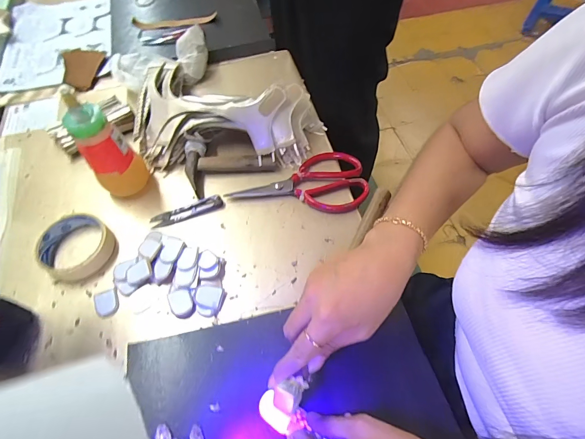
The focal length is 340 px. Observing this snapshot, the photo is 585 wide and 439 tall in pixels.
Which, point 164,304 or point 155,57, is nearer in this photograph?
point 164,304

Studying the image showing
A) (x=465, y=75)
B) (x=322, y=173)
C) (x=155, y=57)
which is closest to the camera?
(x=322, y=173)

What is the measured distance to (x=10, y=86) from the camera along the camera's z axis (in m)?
0.62

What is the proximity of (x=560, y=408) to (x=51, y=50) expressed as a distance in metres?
0.92

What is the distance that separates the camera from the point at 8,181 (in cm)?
50.8

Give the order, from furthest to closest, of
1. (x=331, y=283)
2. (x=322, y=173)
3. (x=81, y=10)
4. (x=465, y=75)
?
(x=465, y=75)
(x=81, y=10)
(x=322, y=173)
(x=331, y=283)

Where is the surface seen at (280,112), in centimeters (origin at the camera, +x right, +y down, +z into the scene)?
(-1.7, -15.1, 48.1)

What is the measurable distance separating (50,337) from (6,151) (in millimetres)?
336

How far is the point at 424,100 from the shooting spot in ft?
5.23

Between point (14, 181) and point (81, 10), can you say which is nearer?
point (14, 181)

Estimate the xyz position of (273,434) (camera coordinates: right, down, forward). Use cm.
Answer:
(-1.8, 20.2, 31.8)

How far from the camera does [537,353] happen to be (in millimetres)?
203

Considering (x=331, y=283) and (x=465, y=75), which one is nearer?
(x=331, y=283)

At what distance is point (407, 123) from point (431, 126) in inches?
4.25

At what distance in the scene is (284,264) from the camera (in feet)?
1.40

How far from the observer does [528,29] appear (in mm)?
1778

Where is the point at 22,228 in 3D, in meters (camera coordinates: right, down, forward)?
(-0.372, 0.013, 0.467)

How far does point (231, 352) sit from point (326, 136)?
13.68 inches

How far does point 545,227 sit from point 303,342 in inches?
7.55

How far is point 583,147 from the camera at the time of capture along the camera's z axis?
7.51 inches

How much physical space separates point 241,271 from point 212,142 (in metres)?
0.21

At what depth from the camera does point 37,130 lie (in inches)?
22.16

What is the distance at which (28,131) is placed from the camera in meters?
0.56
